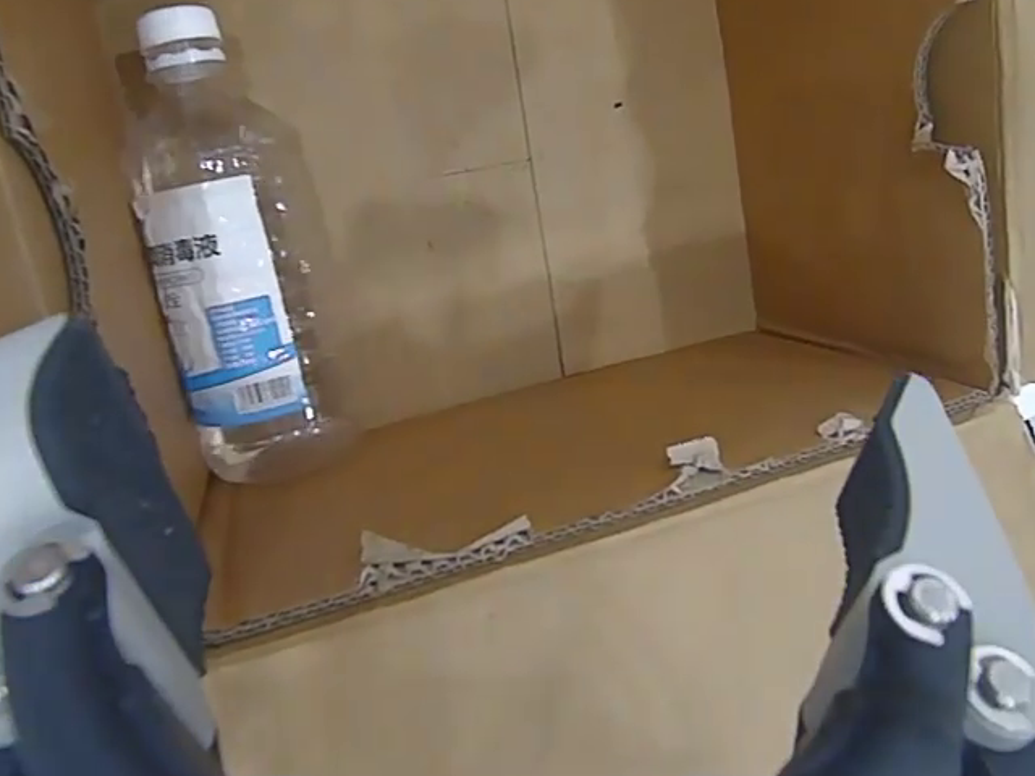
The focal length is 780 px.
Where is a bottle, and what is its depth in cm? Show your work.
Location: (225, 198)
Endpoints: (176, 5), (294, 475)
Size in the image = √((294 − 176)² + (475 − 5)²) = 485 px
Physical size ≈ 18.9 cm
Distance = focal length × physical size / size in the image = 780 × 18.9 / 485 = 30.4 cm
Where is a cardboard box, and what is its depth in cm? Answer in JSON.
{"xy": [728, 37], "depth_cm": 38.3}
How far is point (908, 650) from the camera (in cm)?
7.7
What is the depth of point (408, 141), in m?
0.359
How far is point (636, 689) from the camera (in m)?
0.229
